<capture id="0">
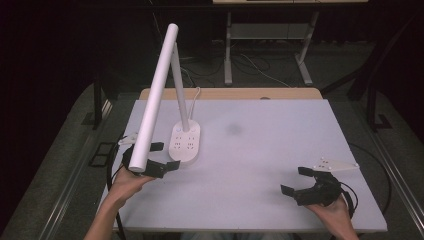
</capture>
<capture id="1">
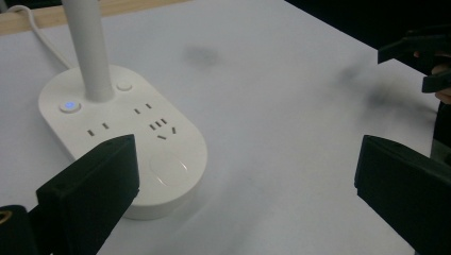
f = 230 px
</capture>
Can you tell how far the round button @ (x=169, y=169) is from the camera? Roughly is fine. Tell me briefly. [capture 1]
0.19 m from the camera.
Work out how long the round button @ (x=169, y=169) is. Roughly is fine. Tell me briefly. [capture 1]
0.03 m end to end.
